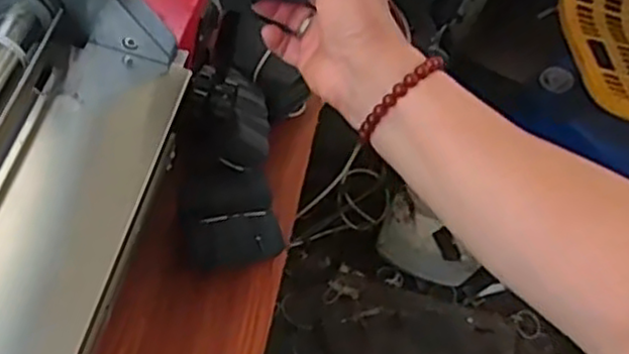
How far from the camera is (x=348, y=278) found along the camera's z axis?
1.527m

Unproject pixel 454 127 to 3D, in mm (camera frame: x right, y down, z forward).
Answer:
(77, -28, 444)

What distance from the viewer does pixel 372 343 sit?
144.7 centimetres

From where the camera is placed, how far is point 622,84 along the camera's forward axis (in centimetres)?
136.6

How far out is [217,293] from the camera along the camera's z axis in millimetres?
665

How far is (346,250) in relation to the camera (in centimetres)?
155.0

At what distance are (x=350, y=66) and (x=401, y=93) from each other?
37mm

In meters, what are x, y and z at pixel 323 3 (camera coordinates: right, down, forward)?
(0.003, -0.108, 0.464)

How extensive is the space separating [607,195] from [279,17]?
24.6 centimetres

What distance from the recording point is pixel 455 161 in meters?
0.436

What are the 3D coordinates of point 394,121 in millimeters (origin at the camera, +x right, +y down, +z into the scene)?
(44, -32, 449)

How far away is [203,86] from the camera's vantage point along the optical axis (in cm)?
57.5

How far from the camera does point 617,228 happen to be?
16.27 inches

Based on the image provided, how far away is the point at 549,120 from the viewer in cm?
137.6
